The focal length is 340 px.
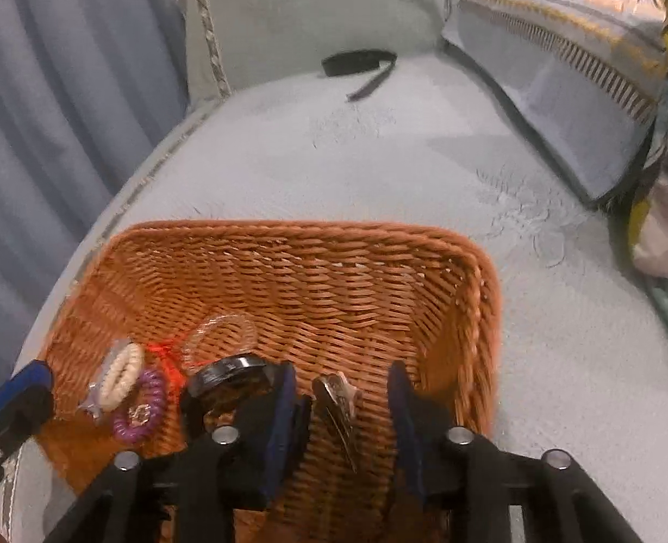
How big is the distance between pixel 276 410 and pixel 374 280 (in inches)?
4.39

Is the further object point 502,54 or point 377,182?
point 502,54

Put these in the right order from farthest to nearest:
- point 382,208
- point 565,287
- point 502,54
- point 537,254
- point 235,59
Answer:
point 235,59 > point 502,54 > point 382,208 > point 537,254 > point 565,287

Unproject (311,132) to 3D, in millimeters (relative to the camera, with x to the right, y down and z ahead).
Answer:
(-32, -197, 446)

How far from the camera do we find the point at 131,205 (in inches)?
18.27

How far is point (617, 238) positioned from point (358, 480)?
0.297m

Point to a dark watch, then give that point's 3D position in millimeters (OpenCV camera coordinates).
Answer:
[231,371], at (-46, 44, 139)

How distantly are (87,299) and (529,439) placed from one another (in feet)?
1.065

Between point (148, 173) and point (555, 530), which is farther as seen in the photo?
point (148, 173)

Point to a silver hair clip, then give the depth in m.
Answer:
(339, 412), 0.159 m

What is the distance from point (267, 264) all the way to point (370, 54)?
75.1 centimetres

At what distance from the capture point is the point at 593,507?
41 mm

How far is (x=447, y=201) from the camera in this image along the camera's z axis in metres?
0.286

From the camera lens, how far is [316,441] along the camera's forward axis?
160mm

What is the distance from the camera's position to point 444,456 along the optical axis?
6.9 cm

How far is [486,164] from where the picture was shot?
32.3 cm

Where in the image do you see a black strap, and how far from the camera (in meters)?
(359, 67), 0.690 meters

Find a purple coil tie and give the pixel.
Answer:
(141,412)

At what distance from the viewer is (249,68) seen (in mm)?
806

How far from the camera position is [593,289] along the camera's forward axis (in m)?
0.198

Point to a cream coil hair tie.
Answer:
(125,374)

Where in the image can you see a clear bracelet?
(220, 336)

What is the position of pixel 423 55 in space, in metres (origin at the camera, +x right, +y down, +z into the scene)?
(0.226, -0.567, 0.716)
